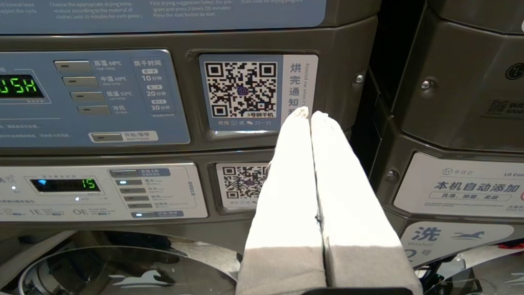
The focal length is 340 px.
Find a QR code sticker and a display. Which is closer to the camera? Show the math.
QR code sticker: pixel (241, 82), depth ≈ 29.4 cm
Display: pixel (61, 185), depth ≈ 37.6 cm
Compare the depths: 29.4 < 37.6
Closer: QR code sticker
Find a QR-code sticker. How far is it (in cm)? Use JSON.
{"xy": [241, 176], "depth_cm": 38.5}
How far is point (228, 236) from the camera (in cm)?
47.7
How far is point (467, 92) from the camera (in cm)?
30.6
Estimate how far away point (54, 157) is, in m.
0.343
